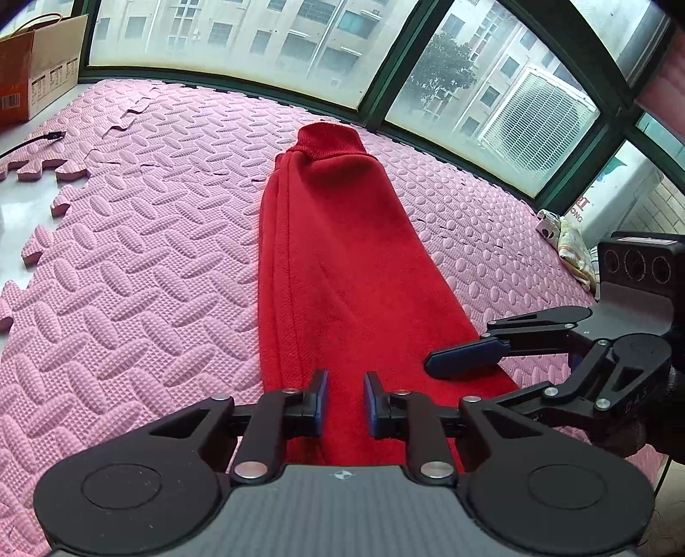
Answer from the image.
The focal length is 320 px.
Prompt: If I drew a straight line from the mat located at x=141, y=274 to the spot at x=111, y=308, how long would it be?
Response: It comes to 0.032 meters.

Prompt: The garment located at x=342, y=266 is how far from the spot at x=237, y=484?
Response: Close to 0.174 meters.

Prompt: The mat located at x=141, y=274 nearer to the lens than the garment located at x=342, y=266? True or false?
Response: true

Prompt: Which of the spot at x=237, y=484 or the spot at x=397, y=137 is the shorter distance from the camera?
Response: The spot at x=237, y=484.

Prompt: Looking at this photo, what's the depth of the spot at x=477, y=414?
Response: Approximately 0.084 meters.

